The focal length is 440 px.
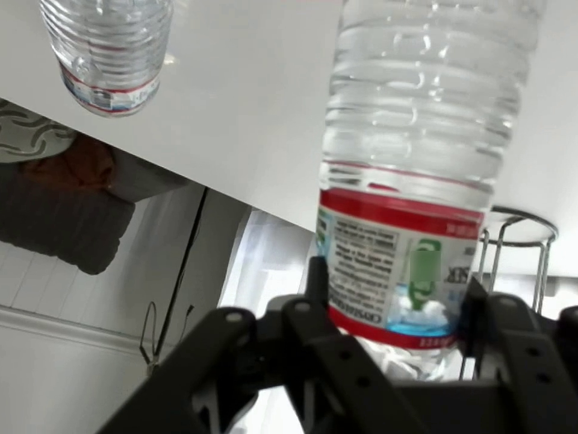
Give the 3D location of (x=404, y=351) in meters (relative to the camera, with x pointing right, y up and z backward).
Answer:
(0.035, -0.040, -0.131)

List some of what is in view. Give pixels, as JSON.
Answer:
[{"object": "water bottle", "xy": [416, 175]}]

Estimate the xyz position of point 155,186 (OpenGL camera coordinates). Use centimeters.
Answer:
(-38.9, 8.9, -130.8)

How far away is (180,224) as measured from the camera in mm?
2011

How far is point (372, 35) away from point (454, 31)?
0.024 m

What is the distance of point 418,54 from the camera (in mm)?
126

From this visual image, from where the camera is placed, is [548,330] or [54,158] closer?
[548,330]

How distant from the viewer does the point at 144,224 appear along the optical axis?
1938mm

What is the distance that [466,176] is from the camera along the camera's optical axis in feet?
0.425

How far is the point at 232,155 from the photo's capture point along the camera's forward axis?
53.9 centimetres

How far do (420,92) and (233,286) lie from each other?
144.5 centimetres

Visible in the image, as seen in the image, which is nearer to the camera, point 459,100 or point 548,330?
point 548,330

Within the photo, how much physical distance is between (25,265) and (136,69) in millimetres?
1826

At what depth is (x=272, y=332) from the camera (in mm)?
117

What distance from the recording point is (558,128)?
0.312 metres

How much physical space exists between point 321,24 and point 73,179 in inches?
54.33

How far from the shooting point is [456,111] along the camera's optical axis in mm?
126

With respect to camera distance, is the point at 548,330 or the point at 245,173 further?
the point at 245,173
